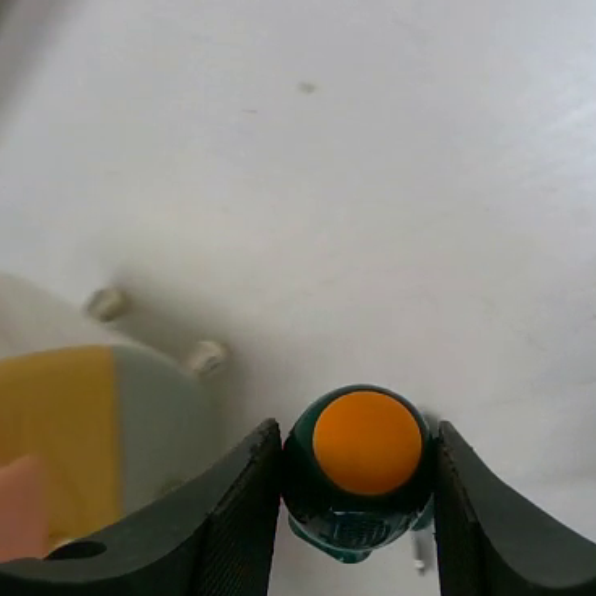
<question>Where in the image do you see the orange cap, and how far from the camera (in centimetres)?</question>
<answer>[361, 455], 12.7 centimeters</answer>
